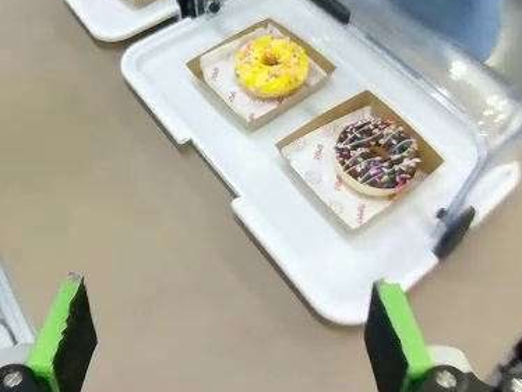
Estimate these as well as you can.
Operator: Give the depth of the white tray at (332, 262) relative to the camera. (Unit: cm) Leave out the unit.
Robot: 48.8
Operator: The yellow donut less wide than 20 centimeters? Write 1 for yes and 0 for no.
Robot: 1
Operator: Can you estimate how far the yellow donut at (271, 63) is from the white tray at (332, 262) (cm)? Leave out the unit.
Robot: 27.4
